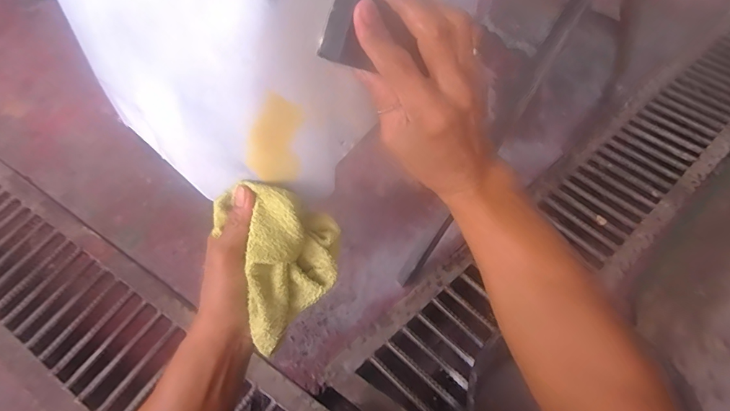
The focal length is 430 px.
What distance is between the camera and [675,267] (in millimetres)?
1038

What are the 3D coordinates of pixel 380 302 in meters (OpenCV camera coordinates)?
(0.036, 0.226, 0.994)

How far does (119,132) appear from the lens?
130.3 centimetres

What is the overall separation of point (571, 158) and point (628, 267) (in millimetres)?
360

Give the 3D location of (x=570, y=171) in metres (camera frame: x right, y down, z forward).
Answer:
(0.591, -0.099, 1.231)

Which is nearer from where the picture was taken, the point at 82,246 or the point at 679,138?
the point at 82,246

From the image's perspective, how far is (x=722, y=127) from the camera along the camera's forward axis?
4.386ft

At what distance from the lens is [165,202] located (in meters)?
1.224

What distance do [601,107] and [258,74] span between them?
1451mm

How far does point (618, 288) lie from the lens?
1027 mm

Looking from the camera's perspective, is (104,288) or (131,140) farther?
(131,140)

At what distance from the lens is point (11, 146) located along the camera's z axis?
1.340 meters

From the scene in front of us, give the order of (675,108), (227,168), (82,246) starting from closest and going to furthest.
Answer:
(227,168), (82,246), (675,108)

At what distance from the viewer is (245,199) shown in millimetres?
345

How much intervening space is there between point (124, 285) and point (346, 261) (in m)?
0.541

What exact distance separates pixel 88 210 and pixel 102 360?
45.1 cm

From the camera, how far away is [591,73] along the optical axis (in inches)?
58.71

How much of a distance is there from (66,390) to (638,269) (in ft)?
4.405

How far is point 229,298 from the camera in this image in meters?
0.354

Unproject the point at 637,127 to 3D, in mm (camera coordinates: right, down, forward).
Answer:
(858, -246, 1346)

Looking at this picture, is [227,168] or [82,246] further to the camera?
[82,246]

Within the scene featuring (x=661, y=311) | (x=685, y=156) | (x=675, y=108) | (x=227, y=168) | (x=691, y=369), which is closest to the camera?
(x=227, y=168)

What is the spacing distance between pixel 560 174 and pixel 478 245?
3.297 feet
